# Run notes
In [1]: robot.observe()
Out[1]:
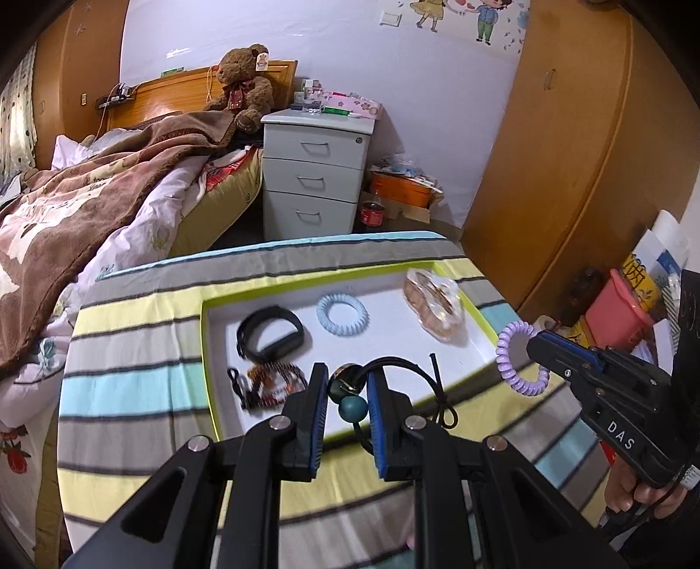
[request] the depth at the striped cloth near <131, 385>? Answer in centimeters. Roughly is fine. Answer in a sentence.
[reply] Seen from the camera, the striped cloth near <131, 385> lies at a depth of 18 cm.
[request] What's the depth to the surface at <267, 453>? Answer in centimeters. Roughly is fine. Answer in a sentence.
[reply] From where the picture was taken, the surface at <267, 453> is about 6 cm away.
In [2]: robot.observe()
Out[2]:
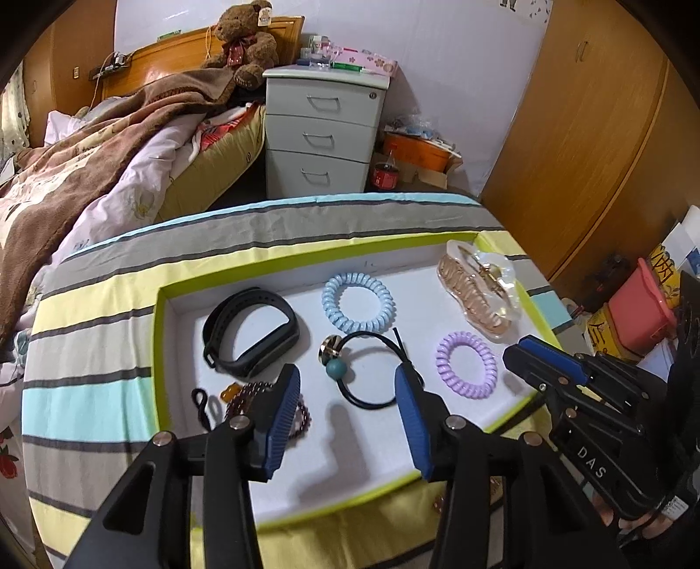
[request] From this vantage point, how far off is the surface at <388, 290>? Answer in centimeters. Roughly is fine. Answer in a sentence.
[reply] From the viewpoint of this photo, the surface at <388, 290> is 21 cm away.
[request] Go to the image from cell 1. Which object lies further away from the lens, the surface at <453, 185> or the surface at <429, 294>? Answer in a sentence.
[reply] Of the surface at <453, 185> and the surface at <429, 294>, the one with the larger depth is the surface at <453, 185>.
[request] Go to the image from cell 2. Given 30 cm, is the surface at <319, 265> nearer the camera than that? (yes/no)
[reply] yes
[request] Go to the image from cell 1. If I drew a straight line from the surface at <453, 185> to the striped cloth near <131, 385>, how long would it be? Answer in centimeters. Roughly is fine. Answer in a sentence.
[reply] The surface at <453, 185> and the striped cloth near <131, 385> are 154 cm apart.
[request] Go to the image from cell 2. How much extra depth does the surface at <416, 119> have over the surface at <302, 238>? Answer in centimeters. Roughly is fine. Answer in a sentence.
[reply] Subtracting the depth of the surface at <302, 238> from that of the surface at <416, 119> gives 75 cm.
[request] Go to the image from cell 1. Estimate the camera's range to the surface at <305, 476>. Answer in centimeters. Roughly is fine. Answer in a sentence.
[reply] The surface at <305, 476> has a depth from the camera of 6 cm.
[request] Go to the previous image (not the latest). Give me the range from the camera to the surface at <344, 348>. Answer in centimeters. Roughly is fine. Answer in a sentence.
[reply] Relative to the camera, the surface at <344, 348> sits at a depth of 26 cm.
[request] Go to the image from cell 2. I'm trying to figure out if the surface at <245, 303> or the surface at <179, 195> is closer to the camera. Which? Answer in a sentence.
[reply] Between the surface at <179, 195> and the surface at <245, 303>, the nearer to the camera turns out to be the surface at <245, 303>.
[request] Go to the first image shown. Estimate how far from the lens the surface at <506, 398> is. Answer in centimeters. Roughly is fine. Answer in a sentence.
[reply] Relative to the camera, the surface at <506, 398> sits at a depth of 24 cm.
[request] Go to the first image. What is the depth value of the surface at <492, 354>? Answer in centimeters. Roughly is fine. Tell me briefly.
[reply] The surface at <492, 354> is at a depth of 26 cm.
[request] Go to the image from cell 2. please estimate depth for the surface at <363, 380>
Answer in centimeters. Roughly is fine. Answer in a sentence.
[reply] The z-distance from the camera to the surface at <363, 380> is 17 cm.
